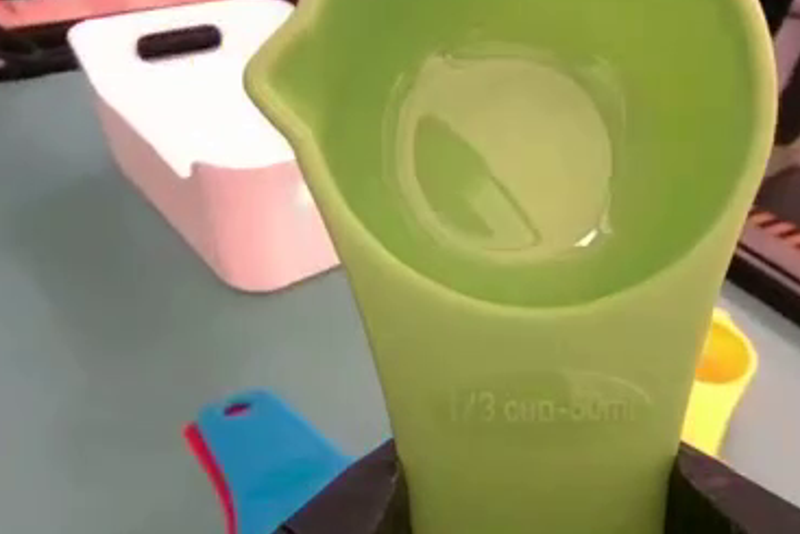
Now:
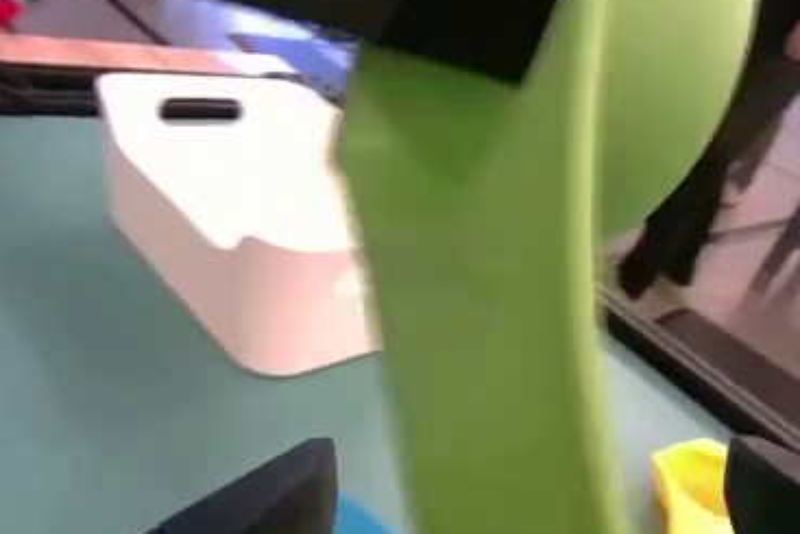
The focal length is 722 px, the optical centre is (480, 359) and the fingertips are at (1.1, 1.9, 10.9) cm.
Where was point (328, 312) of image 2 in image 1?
[293, 225]
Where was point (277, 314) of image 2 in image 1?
[246, 234]
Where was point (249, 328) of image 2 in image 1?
[226, 250]
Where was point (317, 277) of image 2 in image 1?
[271, 192]
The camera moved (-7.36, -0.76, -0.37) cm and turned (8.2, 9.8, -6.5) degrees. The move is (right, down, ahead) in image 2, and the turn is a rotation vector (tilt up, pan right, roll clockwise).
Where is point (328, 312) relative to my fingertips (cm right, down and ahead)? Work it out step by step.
In image 1: (293, 225)
Lens distortion: small
Without the rotation = (293, 225) rotated by (-8.2, -9.8, 6.5) degrees = (170, 297)
Disparity in x = 170 - 328 = -158 px
Pixels from centre = 170 - 480 = -310 px
Depth = (focal length · move right - pixels from centre · move ahead) / disparity = (722 · (-7.36) - (-310) · (-0.37)) / (-158) = (-5313.92 - 114.7) / (-158) = -5428.62 / (-158) = 34.4 cm
Right of the camera = (x - centre x) · depth / focal length = (328 - 480) · 34.4 / 722 = -7.2 cm
Down from the camera = (y - centre y) · depth / focal length = (312 - 359) · 34.4 / 722 = -2.2 cm
Offset = (right, down, depth) - fingertips = (-7.2, -2.2, 34.4) - (1.1, 1.9, 10.9) = (-8.3, -4.1, 23.5) cm
Would closing now pinch that exact spot? no
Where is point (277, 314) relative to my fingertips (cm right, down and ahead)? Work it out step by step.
In image 1: (246, 234)
Lens distortion: small
Without the rotation = (246, 234) rotated by (-8.2, -9.8, 6.5) degrees = (117, 299)
Disparity in x = 117 - 277 = -160 px
Pixels from centre = 117 - 480 = -363 px
Depth = (focal length · move right - pixels from centre · move ahead) / disparity = (722 · (-7.36) - (-363) · (-0.37)) / (-160) = (-5313.92 - 134.31) / (-160) = -5448.23 / (-160) = 34.1 cm
Right of the camera = (x - centre x) · depth / focal length = (277 - 480) · 34.1 / 722 = -9.6 cm
Down from the camera = (y - centre y) · depth / focal length = (314 - 359) · 34.1 / 722 = -2.1 cm
Offset = (right, down, depth) - fingertips = (-9.6, -2.1, 34.1) - (1.1, 1.9, 10.9) = (-10.7, -4.0, 23.2) cm
Would closing now pinch that exact spot? no
